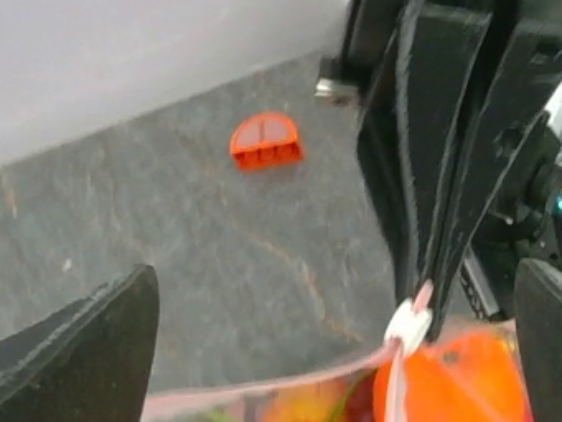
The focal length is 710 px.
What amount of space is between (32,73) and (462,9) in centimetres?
63.3

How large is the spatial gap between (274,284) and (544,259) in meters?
0.23

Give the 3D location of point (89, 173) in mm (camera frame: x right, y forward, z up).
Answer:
(-190, 733, 38)

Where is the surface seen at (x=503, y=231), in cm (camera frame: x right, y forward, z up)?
(17.6, 55.0, -1.6)

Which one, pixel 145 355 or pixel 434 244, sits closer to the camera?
pixel 145 355

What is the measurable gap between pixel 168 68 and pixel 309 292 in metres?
0.31

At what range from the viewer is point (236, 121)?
0.72 meters

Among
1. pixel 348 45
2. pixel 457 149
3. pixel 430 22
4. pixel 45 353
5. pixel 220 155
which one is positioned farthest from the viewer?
pixel 220 155

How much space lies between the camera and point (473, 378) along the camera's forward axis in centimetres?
32.2

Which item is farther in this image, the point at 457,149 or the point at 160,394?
the point at 160,394

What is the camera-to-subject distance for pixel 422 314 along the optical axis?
0.758ft

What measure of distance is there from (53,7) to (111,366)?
628 mm

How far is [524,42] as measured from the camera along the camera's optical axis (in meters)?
0.18

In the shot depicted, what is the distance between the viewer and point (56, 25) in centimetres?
69.9

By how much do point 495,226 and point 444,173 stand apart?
0.35 m

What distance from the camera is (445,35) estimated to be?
7.35 inches

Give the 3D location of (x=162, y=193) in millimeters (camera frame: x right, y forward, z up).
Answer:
(-112, 697, 17)

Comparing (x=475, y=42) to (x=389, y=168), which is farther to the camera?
(x=389, y=168)

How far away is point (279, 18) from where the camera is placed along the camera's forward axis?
755 millimetres

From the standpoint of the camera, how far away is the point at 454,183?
219mm

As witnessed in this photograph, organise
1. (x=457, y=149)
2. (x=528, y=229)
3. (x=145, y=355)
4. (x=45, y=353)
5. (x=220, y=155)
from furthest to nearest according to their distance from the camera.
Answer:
(x=220, y=155) > (x=528, y=229) > (x=457, y=149) > (x=145, y=355) > (x=45, y=353)

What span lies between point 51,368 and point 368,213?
0.54 metres

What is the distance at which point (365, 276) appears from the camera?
1.964ft
